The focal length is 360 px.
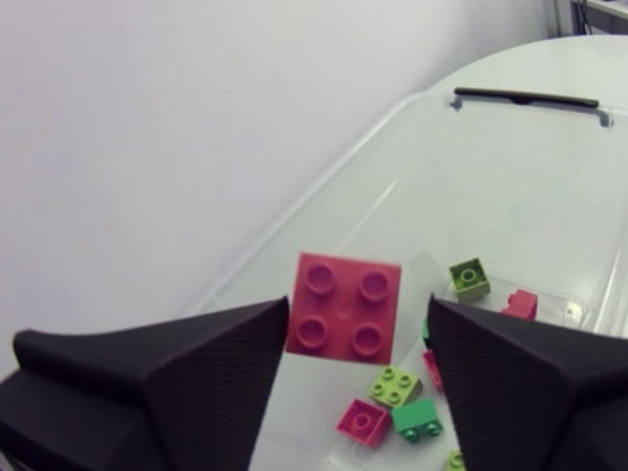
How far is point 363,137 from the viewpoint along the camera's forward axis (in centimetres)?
23.6

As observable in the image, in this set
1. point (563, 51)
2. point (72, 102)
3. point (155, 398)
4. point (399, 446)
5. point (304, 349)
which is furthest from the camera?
point (563, 51)

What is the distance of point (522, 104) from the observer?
192 mm

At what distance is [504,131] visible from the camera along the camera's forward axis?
0.21 m

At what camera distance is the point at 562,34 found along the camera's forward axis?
0.63 m

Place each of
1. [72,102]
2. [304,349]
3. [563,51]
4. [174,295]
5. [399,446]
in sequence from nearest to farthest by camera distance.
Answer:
1. [304,349]
2. [399,446]
3. [72,102]
4. [174,295]
5. [563,51]

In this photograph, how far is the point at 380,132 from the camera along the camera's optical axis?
239mm

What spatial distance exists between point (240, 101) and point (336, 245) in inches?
11.67

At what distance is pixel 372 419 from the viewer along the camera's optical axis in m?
0.25

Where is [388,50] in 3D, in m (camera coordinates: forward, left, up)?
(0.579, -0.129, 0.334)

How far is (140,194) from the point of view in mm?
388

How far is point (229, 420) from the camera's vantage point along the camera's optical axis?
66mm

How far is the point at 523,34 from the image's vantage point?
937 mm

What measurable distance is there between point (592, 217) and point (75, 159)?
48.1 cm

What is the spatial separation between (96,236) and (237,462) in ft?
1.24

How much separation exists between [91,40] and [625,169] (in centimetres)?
49.2

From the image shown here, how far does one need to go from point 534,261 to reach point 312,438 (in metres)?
0.24

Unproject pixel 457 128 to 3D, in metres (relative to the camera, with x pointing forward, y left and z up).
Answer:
(0.241, -0.104, 0.078)

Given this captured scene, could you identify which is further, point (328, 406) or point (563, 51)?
point (563, 51)

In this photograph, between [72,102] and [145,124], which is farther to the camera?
[145,124]

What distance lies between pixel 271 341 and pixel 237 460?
0.105ft

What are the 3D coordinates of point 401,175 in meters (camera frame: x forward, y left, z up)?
(0.258, -0.064, 0.044)

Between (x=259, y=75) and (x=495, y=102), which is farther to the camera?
(x=259, y=75)
